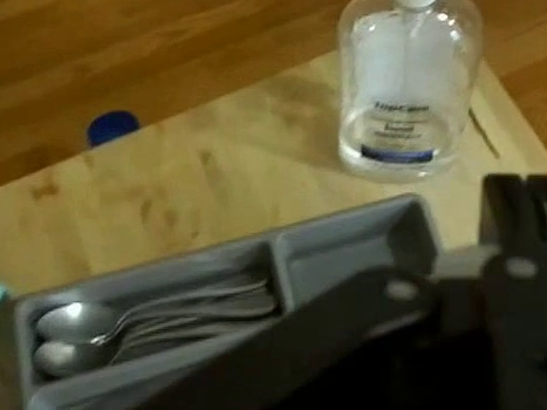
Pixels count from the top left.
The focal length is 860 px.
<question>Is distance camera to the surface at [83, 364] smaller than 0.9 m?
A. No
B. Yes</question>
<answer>B</answer>
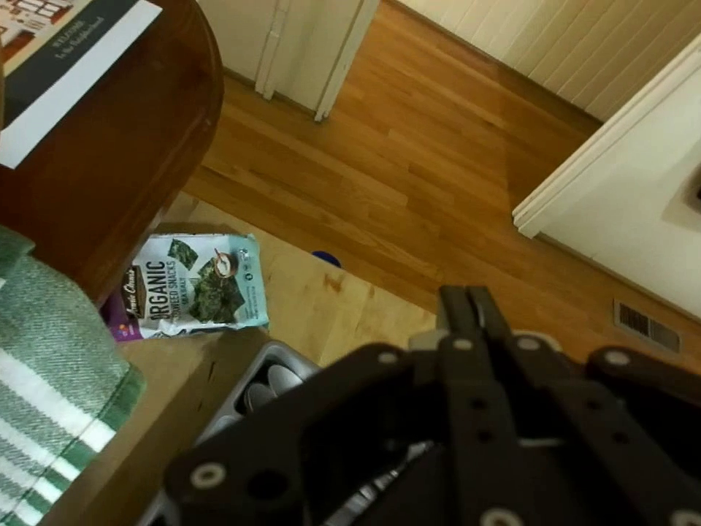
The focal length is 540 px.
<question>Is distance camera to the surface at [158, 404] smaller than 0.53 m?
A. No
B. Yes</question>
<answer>B</answer>
